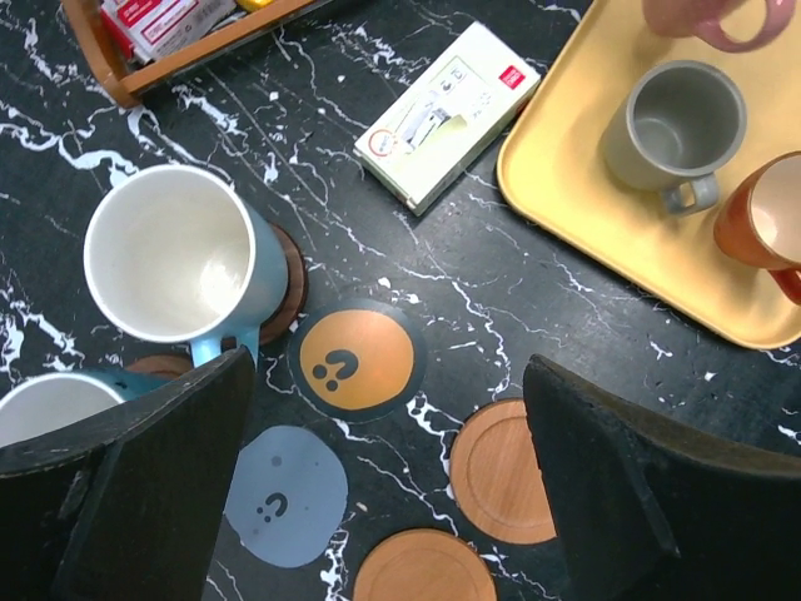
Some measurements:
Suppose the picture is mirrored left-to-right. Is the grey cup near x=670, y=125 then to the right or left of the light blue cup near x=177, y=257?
left

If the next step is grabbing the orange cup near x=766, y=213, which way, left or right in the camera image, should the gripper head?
right

